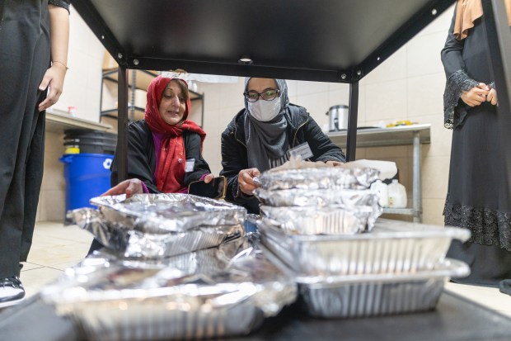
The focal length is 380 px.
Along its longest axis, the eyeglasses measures 0.14 meters.
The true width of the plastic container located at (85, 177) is 0.46 meters.
